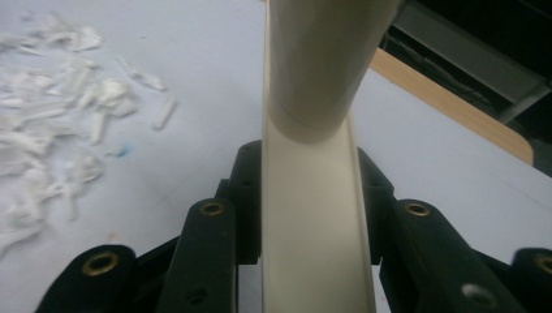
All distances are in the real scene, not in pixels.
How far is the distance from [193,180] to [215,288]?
0.157m

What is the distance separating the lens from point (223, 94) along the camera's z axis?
255 millimetres

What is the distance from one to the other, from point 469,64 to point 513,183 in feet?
4.446

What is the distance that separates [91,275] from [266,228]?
0.039 m

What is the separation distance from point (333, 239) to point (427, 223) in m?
0.022

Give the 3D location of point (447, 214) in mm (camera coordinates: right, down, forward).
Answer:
(153, 51, 249)

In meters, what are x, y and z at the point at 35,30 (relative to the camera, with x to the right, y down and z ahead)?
(-0.203, -0.107, 0.239)

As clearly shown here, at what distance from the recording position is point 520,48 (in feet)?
4.011

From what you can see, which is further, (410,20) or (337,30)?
(410,20)

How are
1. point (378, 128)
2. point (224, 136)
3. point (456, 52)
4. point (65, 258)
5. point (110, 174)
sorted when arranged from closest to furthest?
point (65, 258)
point (110, 174)
point (224, 136)
point (378, 128)
point (456, 52)

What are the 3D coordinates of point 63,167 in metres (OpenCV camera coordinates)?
(-0.136, 0.007, 0.180)

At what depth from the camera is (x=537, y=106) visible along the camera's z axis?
50.02 inches

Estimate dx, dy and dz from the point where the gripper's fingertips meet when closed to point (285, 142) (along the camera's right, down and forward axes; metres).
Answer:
(-0.006, -0.013, -0.022)

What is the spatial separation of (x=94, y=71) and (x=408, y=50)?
1.677m

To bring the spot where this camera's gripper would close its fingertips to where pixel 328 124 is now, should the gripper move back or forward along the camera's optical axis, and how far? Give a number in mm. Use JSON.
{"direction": "back", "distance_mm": 24}

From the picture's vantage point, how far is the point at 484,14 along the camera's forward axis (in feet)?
4.036

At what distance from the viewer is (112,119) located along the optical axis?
210mm

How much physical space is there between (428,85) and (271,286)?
40.7cm

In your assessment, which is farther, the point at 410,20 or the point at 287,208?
the point at 410,20

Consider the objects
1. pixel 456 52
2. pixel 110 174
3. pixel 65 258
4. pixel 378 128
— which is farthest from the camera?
pixel 456 52

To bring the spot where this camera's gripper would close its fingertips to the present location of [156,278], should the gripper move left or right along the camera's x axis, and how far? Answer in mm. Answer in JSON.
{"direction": "left", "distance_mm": 37}

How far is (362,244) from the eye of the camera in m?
0.072

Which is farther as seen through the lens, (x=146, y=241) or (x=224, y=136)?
(x=224, y=136)

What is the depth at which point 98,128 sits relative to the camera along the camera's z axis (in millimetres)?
203

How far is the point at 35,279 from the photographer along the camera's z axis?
0.145m

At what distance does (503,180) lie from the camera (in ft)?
0.973

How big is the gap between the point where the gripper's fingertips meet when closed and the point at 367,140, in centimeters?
18.2
